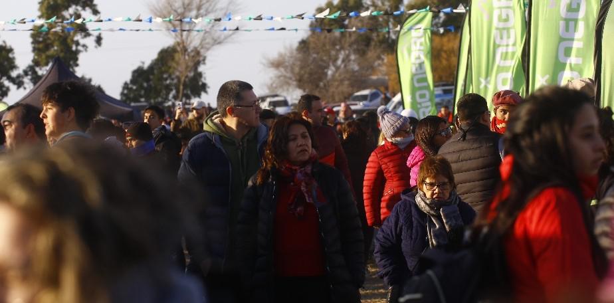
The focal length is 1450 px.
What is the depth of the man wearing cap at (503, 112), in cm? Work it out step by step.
Opposite edges: (513, 90), (491, 130)
Real size ≈ 36.6 cm
Size in pixels = sqrt((513 - 491)^2 + (130 - 90)^2) = 46 px
Depth = focal length * real size / size in pixels = 1450 * 36.6 / 46 = 1153.7 cm
